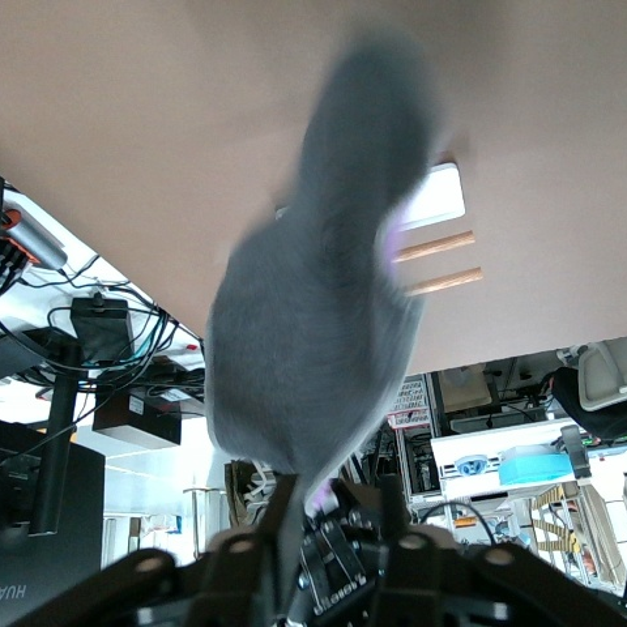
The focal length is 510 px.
Aligning with the towel located at [327, 340]. Lateral correction? Vertical correction (inches)? Roughly is fine. Digits only. Positive means right and down.
=> [+0, -2]
If the end effector travels 0.6 inches straight along where it's pointed, does it stop short of the towel located at [327, 340]?
=> yes
